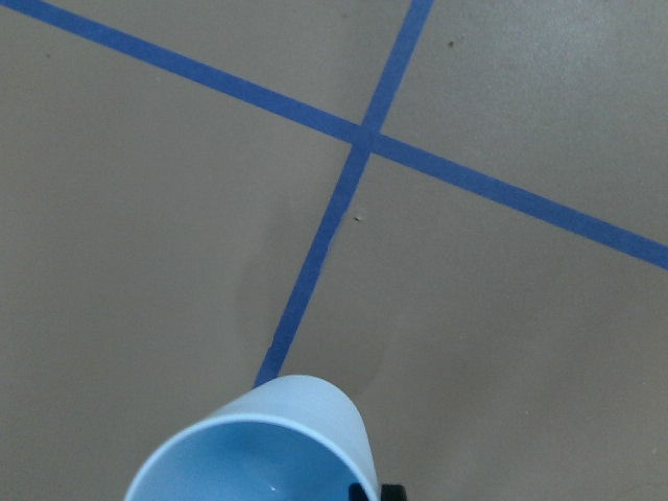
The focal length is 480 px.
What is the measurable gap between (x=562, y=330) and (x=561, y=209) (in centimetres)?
6.1

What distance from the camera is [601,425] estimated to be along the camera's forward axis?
0.239m

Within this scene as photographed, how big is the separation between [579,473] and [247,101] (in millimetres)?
257

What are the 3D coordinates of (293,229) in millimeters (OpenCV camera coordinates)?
(-22, -11, 257)

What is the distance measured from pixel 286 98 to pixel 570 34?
0.147 meters

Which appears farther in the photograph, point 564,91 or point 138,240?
point 138,240

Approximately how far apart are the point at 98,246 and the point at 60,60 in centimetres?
10.9

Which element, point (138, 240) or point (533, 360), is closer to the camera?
point (533, 360)

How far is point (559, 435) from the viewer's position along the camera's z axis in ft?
0.791

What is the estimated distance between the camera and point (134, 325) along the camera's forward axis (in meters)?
0.268

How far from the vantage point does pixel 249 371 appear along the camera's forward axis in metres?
0.261

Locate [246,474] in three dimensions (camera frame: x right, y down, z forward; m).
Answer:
(-0.037, 0.096, 0.204)

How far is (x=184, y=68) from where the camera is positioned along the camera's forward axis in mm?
264

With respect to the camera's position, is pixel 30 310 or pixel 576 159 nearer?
pixel 576 159

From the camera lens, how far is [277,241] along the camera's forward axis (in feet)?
0.848

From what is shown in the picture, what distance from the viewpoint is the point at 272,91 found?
0.846 ft

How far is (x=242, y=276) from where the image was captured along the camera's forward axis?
26.1 cm

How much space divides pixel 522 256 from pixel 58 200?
0.837 feet

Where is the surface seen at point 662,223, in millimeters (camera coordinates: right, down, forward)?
(161, -12, 235)

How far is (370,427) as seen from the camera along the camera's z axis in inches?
9.94

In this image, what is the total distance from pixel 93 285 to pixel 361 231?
0.154 m
